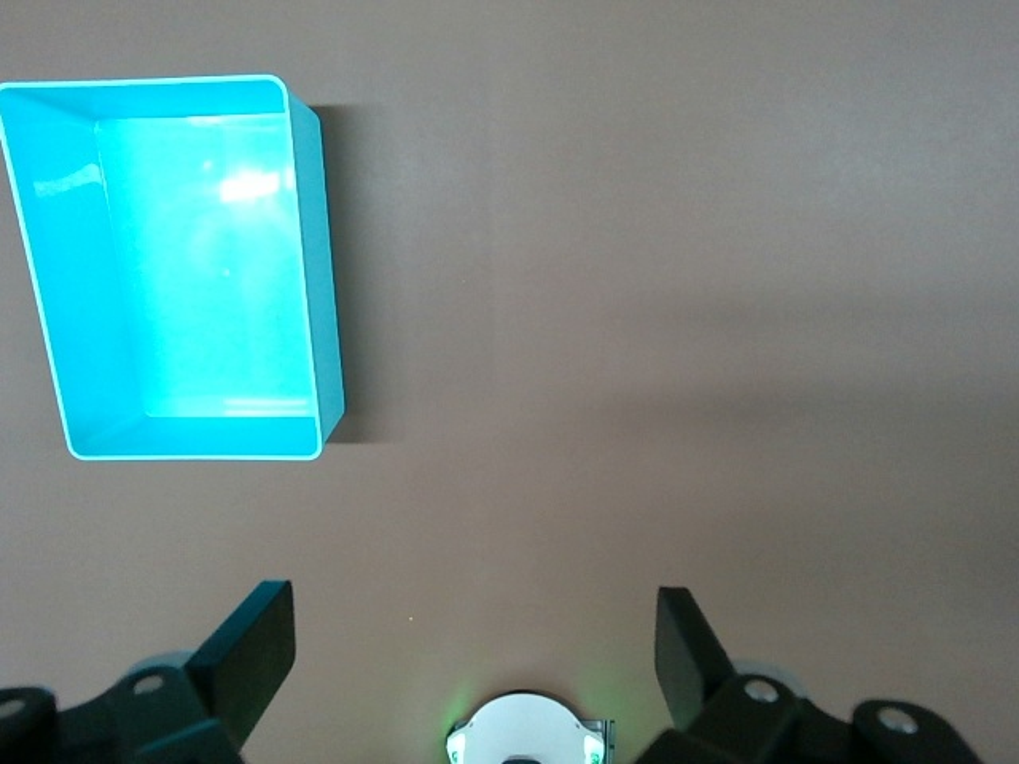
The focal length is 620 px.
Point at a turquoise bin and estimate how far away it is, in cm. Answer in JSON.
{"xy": [171, 194], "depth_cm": 60.1}
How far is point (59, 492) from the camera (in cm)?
68.4
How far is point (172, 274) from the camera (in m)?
0.620
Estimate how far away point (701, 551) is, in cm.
67.4
